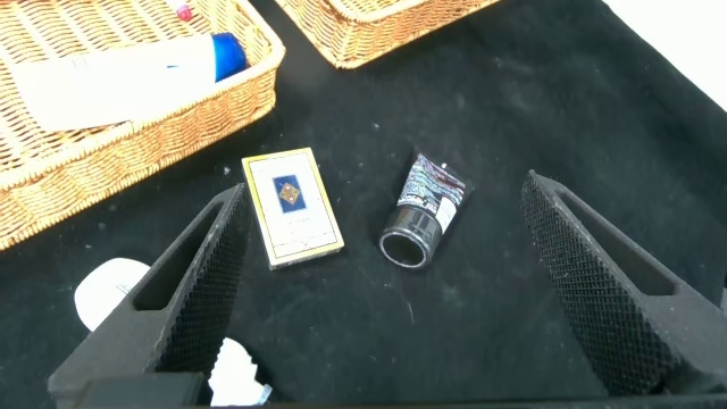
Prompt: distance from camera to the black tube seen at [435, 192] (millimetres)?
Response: 332 mm.

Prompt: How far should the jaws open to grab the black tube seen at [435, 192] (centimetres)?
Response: 4.6 cm.

